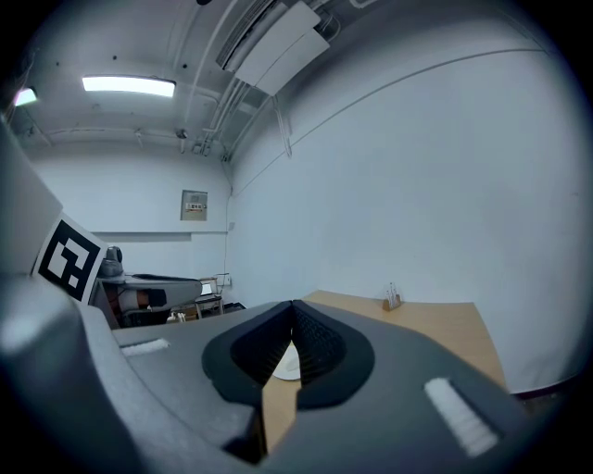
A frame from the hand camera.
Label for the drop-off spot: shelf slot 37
> the point seen at [392, 299] further than 24 cm from cam
Return a boolean.
true
> Is it the case that the surface at [387, 139] lies farther from the camera than the surface at [305, 183]? Return a boolean.
false
> Report the depth value at the surface at [272, 126].
Maybe 142 cm.
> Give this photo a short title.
Gripper above a wooden table
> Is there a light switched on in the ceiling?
Yes, there is.
> Please estimate how far the point seen at [392, 299] lies from the surface at [205, 196].
Looks like 265 cm.
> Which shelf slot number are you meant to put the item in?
It should go in shelf slot 37.
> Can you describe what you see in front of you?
My dark gripper fingers reach over a light wooden table beside a plain pale wall, with a ceiling of pipes and lights above and some equipment in the background.
